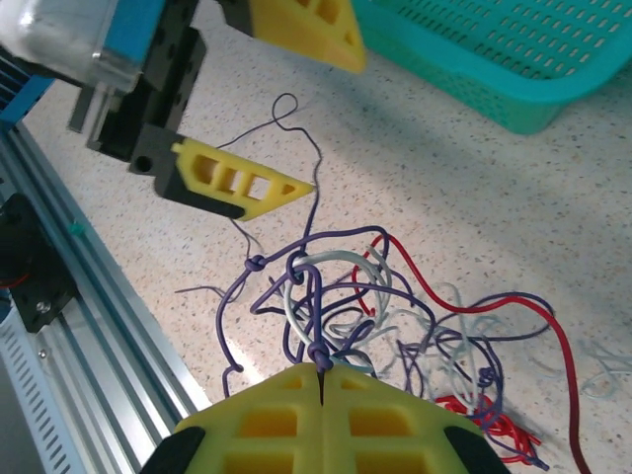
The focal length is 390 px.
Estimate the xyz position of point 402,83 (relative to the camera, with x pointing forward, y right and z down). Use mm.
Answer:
(345, 76, -141)

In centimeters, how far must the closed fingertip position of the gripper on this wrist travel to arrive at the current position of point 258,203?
9.5

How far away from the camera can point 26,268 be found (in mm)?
437

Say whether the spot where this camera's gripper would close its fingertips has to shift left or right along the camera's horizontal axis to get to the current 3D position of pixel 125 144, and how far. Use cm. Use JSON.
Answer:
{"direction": "left", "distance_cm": 8.5}

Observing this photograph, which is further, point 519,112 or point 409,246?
point 409,246

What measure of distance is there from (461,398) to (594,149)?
197 millimetres

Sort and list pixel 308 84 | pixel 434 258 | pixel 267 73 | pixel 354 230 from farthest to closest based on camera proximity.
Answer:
pixel 267 73
pixel 308 84
pixel 354 230
pixel 434 258

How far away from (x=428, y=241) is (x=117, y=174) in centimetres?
36.6

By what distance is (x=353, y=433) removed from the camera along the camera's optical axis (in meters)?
0.07

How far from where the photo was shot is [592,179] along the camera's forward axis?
0.27 metres

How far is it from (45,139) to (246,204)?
1.703 feet

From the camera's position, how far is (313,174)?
1.153ft

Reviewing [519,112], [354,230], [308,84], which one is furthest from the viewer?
[308,84]

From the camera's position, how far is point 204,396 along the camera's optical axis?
1.067ft

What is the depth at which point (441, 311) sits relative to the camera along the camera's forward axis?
27.7 centimetres

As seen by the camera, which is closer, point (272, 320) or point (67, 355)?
point (272, 320)

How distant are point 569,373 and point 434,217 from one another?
0.444 ft

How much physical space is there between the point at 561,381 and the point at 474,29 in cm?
28.6

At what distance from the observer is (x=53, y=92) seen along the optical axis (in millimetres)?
562

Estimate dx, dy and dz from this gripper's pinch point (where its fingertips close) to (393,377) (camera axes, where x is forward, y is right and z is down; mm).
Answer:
(182, 53, 63)

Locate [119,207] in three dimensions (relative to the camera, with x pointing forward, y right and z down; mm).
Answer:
(434, -223, -37)

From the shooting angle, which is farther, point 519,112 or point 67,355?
point 67,355

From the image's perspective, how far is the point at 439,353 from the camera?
0.27m

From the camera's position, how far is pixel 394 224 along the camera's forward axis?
0.31 metres

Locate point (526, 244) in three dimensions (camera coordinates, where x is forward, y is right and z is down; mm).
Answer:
(269, 147, 2)

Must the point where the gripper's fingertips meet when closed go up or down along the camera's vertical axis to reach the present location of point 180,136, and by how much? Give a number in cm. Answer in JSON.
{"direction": "up", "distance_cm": 7.5}

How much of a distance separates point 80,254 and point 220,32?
30.8 centimetres
